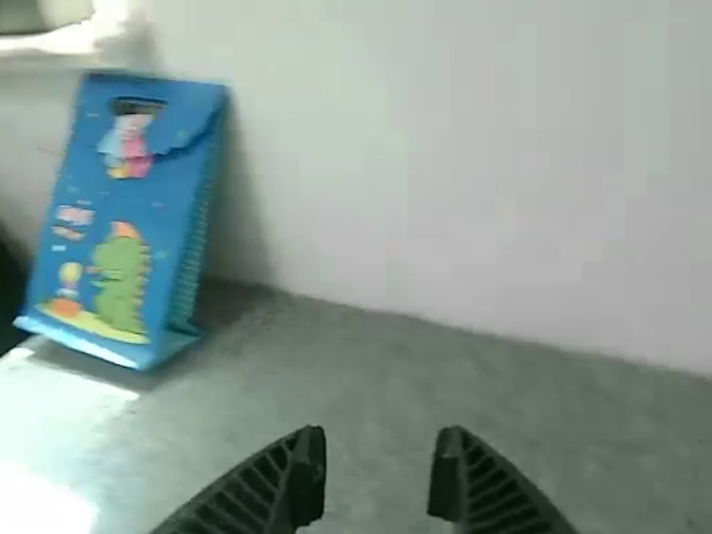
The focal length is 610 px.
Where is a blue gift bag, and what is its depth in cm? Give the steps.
Location: (125, 218)
Edge pixels: (99, 358), (174, 80)
Apparent span = √((174 − 99)² + (358 − 80)²) = 288 px
True span ≈ 26.8 cm
Distance = focal length × true span ÷ apparent span = 610 × 26.8 ÷ 288 = 56.8 cm
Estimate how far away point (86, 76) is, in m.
0.613
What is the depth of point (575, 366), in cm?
49.0
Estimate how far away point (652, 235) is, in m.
0.433
